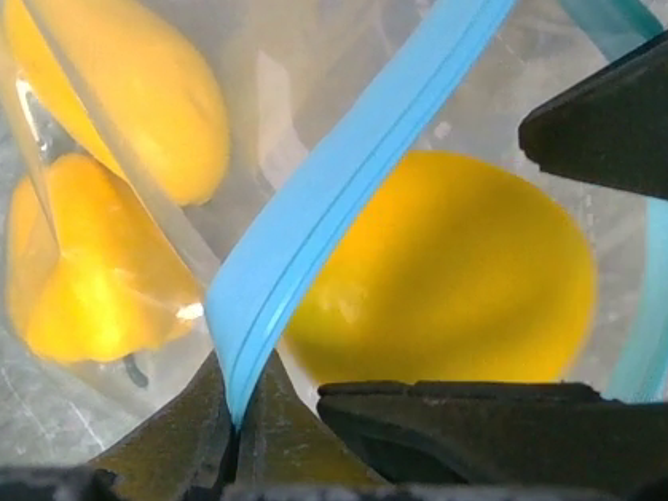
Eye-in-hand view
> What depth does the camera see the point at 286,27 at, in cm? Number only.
30.8
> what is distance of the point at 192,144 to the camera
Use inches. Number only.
10.7
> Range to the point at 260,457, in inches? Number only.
3.2
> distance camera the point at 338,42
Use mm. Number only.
310
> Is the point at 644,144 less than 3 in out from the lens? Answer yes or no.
no
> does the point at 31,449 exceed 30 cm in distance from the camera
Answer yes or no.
yes
